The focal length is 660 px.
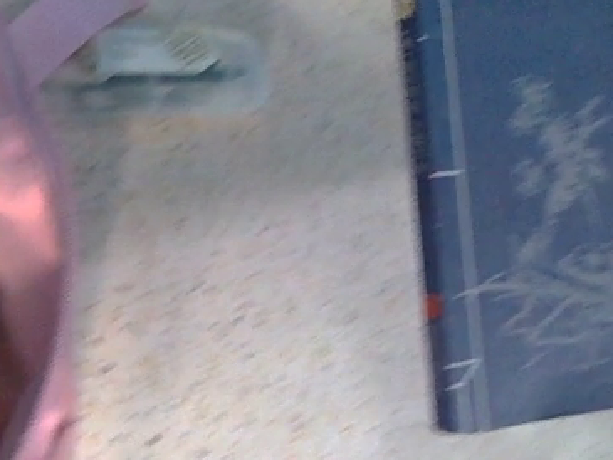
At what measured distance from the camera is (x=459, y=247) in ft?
0.571

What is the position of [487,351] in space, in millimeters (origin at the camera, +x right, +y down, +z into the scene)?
(48, 32, 176)

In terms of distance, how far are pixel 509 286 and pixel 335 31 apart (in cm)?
27.6

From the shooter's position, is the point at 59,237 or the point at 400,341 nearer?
the point at 59,237

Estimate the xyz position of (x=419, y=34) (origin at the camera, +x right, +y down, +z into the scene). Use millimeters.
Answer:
(28, -50, 172)

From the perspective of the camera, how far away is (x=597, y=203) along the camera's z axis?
0.599 feet

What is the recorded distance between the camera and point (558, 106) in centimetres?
18.0

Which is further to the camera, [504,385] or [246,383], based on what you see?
[246,383]

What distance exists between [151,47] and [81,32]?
0.033m

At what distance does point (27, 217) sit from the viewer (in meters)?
0.199

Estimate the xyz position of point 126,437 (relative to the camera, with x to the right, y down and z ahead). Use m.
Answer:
(-0.075, 0.086, 0.263)

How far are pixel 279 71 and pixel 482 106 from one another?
216 millimetres

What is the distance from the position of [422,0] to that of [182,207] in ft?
0.564

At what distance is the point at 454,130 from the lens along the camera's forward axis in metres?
0.174

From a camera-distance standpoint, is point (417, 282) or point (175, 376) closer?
point (175, 376)

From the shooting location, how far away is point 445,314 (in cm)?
17.4

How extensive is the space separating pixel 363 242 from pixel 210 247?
10.2cm

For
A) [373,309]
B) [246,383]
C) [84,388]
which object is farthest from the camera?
[373,309]

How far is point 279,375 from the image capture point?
319mm

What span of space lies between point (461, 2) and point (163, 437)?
0.204m

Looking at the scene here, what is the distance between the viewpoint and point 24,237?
0.650ft

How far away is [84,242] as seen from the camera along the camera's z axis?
27.6cm

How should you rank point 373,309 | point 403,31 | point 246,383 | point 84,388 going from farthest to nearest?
point 373,309 → point 246,383 → point 84,388 → point 403,31
